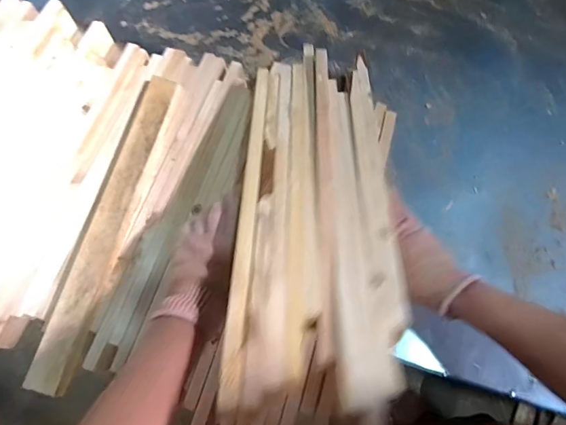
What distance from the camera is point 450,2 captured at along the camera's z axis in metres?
0.829

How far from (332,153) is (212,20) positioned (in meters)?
0.497

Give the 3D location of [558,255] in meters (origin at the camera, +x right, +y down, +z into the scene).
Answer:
(0.452, 0.071, 0.620)

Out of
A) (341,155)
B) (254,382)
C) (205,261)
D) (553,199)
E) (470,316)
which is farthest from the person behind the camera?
(553,199)

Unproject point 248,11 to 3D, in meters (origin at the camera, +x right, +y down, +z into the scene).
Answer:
(-0.072, -0.428, 0.838)

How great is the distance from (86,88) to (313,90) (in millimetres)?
416

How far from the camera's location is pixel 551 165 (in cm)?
66.9

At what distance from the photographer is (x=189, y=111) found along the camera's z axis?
690mm

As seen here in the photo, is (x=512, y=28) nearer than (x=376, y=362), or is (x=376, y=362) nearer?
(x=376, y=362)

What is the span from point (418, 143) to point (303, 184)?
0.310 metres

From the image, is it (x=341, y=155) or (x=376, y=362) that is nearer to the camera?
(x=376, y=362)

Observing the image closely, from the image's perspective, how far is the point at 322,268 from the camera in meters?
0.433

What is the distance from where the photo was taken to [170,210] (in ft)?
2.089

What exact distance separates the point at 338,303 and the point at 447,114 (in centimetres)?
48.9

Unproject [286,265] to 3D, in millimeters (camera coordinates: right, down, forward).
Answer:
(4, 57, 433)

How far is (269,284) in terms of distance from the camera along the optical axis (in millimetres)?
416

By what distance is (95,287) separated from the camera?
58.4cm

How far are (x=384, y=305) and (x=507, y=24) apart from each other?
73.2cm

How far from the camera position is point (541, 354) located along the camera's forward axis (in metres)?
0.362

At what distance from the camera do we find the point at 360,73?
0.656 metres

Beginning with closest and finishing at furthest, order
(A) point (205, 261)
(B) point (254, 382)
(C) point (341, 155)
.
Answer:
(B) point (254, 382) < (A) point (205, 261) < (C) point (341, 155)

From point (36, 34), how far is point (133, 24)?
0.176 meters

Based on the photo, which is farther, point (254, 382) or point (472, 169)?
point (472, 169)
